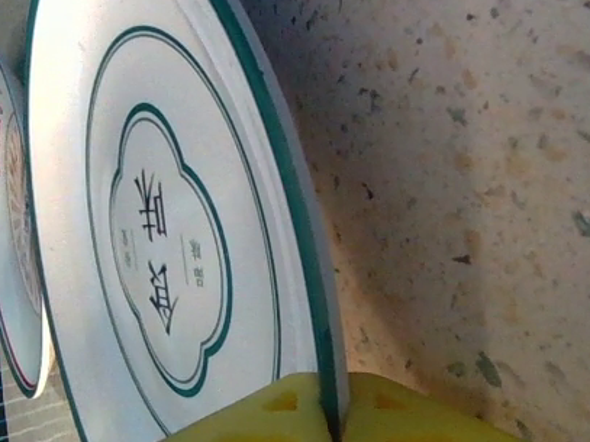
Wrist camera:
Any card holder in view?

No.

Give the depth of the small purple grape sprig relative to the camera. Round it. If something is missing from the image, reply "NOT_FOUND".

NOT_FOUND

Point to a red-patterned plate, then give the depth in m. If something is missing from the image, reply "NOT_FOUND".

(0, 232), 0.36 m

